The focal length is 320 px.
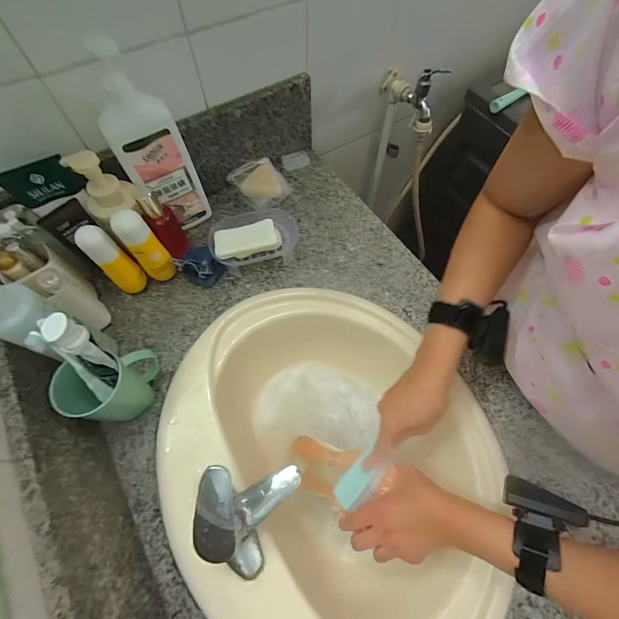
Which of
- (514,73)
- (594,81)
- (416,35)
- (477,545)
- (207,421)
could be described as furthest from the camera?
(416,35)

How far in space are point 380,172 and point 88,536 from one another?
3.271 feet

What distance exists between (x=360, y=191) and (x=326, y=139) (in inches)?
10.40

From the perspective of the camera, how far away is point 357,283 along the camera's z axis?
0.58 meters

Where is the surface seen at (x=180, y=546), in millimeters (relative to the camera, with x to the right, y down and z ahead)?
(-166, 304, 410)

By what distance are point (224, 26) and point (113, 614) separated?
73.3 cm

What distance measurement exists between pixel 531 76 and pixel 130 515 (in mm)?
617

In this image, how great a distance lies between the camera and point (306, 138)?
26.43 inches

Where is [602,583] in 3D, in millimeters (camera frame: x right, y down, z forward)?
(241, 225, 263)

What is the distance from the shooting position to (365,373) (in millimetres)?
559

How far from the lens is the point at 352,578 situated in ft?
1.46

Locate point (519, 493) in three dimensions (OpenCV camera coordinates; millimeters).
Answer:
(227, 199, 346)

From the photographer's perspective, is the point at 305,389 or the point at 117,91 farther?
the point at 305,389

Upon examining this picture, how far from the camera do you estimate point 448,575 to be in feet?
1.36

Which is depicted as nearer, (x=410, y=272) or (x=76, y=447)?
(x=76, y=447)

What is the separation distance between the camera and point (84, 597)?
294mm

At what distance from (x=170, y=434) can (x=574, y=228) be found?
0.52 m

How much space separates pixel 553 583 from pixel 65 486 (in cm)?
48.9

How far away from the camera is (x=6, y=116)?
0.42m

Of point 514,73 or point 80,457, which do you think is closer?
point 514,73

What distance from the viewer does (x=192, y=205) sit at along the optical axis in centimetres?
58.4

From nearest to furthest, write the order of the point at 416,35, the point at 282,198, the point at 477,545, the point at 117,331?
1. the point at 477,545
2. the point at 117,331
3. the point at 282,198
4. the point at 416,35

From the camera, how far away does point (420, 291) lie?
1.855ft
